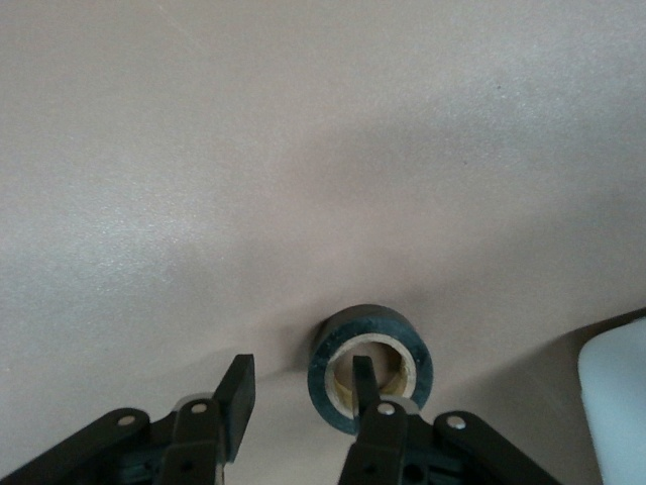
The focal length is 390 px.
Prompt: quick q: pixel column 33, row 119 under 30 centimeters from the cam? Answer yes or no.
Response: Yes

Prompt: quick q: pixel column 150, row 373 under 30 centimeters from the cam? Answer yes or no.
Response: Yes

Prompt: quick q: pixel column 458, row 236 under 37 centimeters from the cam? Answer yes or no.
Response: Yes

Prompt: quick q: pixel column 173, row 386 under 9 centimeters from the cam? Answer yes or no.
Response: No

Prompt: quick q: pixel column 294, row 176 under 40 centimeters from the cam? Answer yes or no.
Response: Yes

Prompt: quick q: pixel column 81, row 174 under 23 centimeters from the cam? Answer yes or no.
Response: Yes

